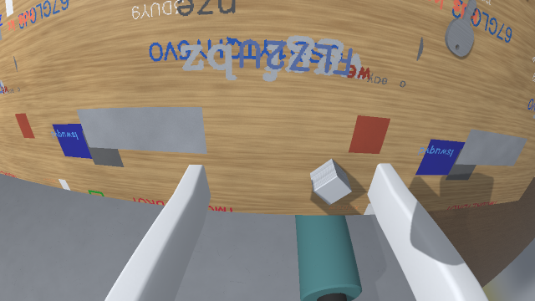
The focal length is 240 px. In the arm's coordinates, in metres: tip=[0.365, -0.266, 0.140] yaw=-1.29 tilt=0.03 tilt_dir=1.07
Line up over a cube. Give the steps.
Cube: pixel (330, 182)
Where the gripper would land: (286, 119)
Offset right in the image ≈ 0.031 m
Offset up in the image ≈ -0.037 m
Image right, in the arm's axes = (cos(yaw), sin(yaw)) = (cos(-1.29), sin(-1.29)) = (0.277, -0.961)
Image up, in the arm's axes = (-sin(yaw), cos(yaw)) = (0.961, 0.277)
Move = offset right × image right + offset up × image up = 0.031 × (0.277, -0.961) + (-0.037) × (0.961, 0.277) = (-0.027, -0.040) m
Target = tip + move = (0.365, -0.266) + (-0.027, -0.040) = (0.338, -0.306) m
Length of the move = √((-0.027)² + (-0.040)²) = 0.048 m
Lined up to begin with (within 0.02 m)? 0.048 ≥ 0.02, so no
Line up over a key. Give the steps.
Key: pixel (461, 32)
Where the gripper would land: (286, 119)
Offset right in the image ≈ 0.116 m
Offset up in the image ≈ 0.075 m
Image right, in the arm's axes = (cos(yaw), sin(yaw)) = (cos(-1.29), sin(-1.29)) = (0.277, -0.961)
Image up, in the arm's axes = (-sin(yaw), cos(yaw)) = (0.961, 0.277)
Move = offset right × image right + offset up × image up = 0.116 × (0.277, -0.961) + 0.075 × (0.961, 0.277) = (0.104, -0.091) m
Target = tip + move = (0.365, -0.266) + (0.104, -0.091) = (0.469, -0.357) m
Length of the move = √(0.104² + (-0.091)²) = 0.138 m
Lined up to begin with (within 0.02 m)? 0.138 ≥ 0.02, so no
